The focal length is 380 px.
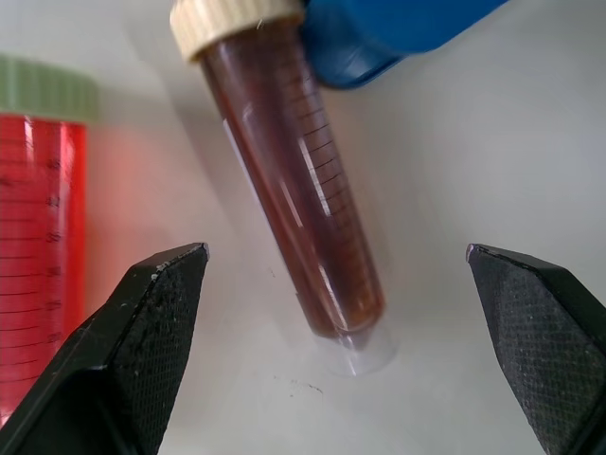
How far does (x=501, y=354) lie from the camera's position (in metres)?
0.087

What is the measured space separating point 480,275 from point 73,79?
0.120 m

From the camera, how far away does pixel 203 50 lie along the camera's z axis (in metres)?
0.094

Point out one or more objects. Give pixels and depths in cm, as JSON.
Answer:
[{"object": "brown tube", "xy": [303, 189], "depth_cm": 10.4}, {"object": "red tube", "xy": [38, 238], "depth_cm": 9.6}]

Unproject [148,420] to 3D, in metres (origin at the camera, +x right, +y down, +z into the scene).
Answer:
(-0.027, 0.034, 0.064)

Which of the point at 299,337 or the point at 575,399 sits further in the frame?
the point at 299,337

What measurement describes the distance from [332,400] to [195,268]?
0.299 ft

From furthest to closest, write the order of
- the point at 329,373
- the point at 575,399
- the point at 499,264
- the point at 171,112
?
the point at 329,373, the point at 171,112, the point at 499,264, the point at 575,399

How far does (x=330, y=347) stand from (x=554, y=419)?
0.275 feet

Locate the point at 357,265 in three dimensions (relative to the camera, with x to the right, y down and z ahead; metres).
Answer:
(0.017, 0.011, 0.116)

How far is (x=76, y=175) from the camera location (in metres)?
0.102

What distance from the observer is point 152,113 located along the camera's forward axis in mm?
113

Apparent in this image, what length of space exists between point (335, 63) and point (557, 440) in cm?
10.5

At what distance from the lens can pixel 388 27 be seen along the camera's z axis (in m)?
0.077

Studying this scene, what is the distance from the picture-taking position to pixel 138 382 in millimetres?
62

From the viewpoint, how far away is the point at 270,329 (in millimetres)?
133

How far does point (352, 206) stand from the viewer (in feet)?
0.378
